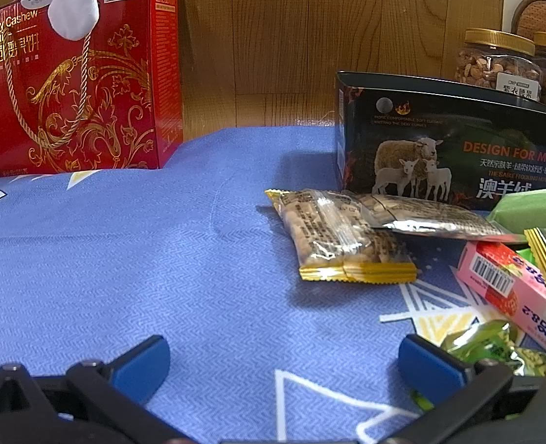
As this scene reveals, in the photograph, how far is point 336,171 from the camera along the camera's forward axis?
309mm

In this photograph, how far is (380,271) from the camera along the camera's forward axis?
0.594ft

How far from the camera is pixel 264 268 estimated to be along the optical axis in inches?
7.69

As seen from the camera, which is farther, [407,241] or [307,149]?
[307,149]

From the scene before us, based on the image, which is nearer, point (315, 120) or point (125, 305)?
point (125, 305)

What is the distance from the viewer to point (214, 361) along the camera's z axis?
0.470 ft

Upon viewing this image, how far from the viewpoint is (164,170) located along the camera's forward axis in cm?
32.9

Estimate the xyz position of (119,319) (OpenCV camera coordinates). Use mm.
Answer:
(-76, 47, 164)

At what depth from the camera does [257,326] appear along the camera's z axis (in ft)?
0.524

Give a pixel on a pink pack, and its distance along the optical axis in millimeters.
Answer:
(510, 290), 154 millimeters

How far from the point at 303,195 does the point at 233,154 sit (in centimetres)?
15.3

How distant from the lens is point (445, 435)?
57 millimetres

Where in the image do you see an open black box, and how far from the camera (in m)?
(456, 148), 0.235 m

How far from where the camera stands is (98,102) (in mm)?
306

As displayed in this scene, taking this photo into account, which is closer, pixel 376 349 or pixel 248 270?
pixel 376 349

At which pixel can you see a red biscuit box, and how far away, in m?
(79, 80), 0.293 m

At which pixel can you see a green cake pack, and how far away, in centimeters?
(539, 211), 17.8 centimeters

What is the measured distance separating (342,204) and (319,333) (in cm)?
8.8

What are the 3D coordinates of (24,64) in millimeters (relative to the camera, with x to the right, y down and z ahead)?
(-251, -164, 279)

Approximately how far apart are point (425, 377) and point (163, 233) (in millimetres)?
177

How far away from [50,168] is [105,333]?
0.864 ft
